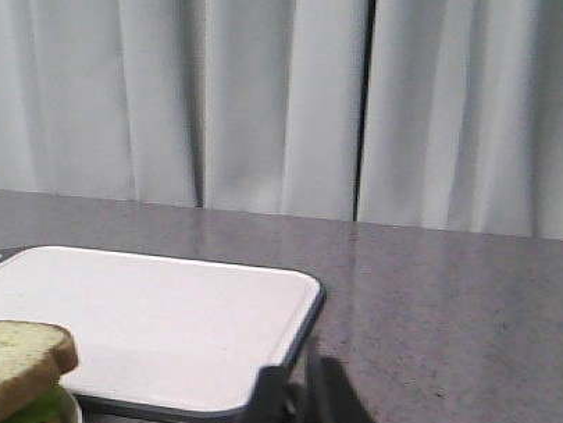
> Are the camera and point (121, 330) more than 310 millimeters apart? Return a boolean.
True
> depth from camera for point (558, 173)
It's 745 millimeters away.
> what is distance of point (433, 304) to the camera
The depth is 587 millimeters.
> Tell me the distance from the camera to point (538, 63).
Its depth is about 702 millimeters.
